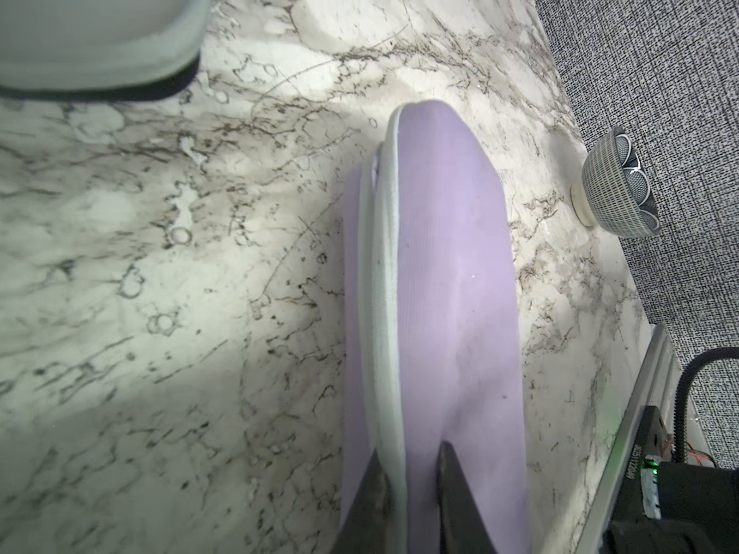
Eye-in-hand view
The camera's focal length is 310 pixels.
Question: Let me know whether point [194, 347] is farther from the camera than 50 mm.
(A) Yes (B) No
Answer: (A) Yes

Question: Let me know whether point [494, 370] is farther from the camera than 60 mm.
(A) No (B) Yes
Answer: (B) Yes

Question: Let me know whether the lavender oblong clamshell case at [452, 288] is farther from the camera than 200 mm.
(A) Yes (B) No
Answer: (B) No

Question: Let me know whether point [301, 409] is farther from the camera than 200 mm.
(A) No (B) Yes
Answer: (A) No

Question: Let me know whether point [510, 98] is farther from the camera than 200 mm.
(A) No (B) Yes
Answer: (B) Yes

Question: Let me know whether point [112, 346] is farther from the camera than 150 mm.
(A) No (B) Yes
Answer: (A) No

